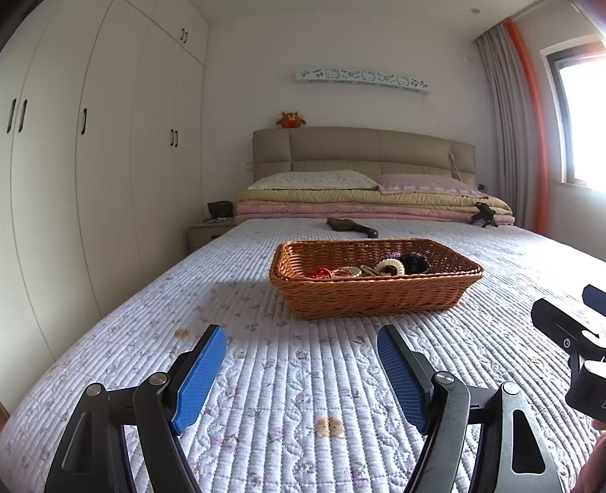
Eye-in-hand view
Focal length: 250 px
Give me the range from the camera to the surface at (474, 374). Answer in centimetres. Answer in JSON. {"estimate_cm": 17.1}
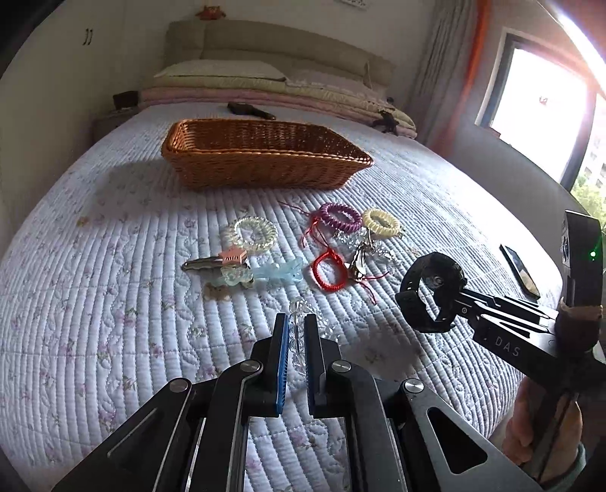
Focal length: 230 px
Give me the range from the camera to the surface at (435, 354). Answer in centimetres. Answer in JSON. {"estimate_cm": 17.0}
